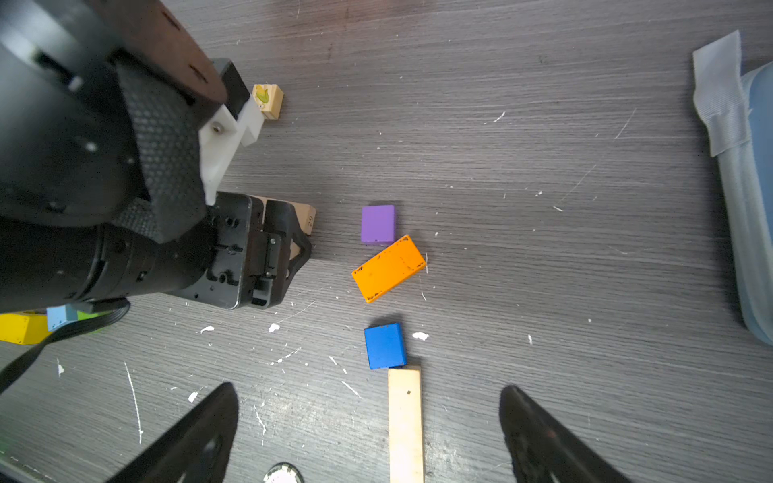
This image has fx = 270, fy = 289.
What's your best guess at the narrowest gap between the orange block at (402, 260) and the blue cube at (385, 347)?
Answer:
Around 0.019 metres
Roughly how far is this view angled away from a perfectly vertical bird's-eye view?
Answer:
Around 15°
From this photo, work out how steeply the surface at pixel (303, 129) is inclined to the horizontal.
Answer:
Around 0°
